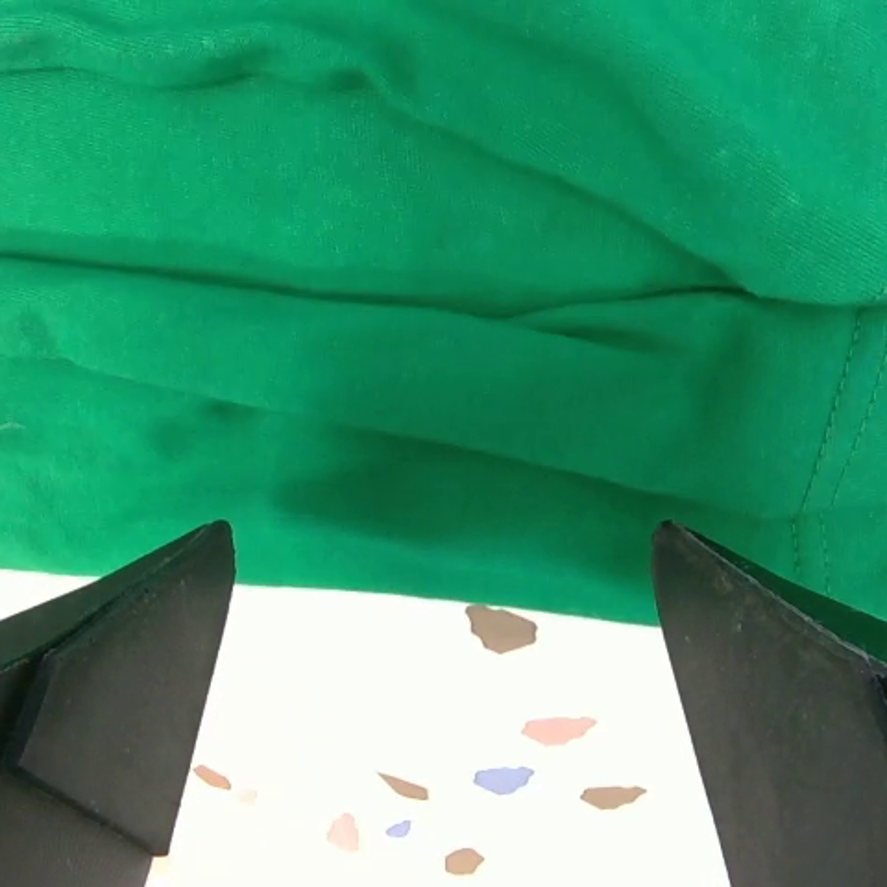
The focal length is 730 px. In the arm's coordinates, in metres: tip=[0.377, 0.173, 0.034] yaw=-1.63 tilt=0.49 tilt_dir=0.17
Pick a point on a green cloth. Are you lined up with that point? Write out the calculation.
Green cloth: pixel (442, 294)
Spot straight below the gripper: (448, 509)
Gap right in the image ≈ -0.002 m
Gap up in the image ≈ 0.047 m
Image right, in the arm's axes = (cos(yaw), sin(yaw)) = (cos(-1.63), sin(-1.63)) = (-0.059, -0.998)
Image up, in the arm's axes = (-sin(yaw), cos(yaw)) = (0.998, -0.059)
Move = gap right × image right + gap up × image up = -0.002 × (-0.059, -0.998) + 0.047 × (0.998, -0.059) = (0.047, -0.001) m
Goal = tip + move = (0.377, 0.173) + (0.047, -0.001) = (0.424, 0.172) m
Distance to move = √(0.047² + (-0.001)²) = 0.047 m
Lined up (within 0.02 m)? 0.047 ≥ 0.02, so no
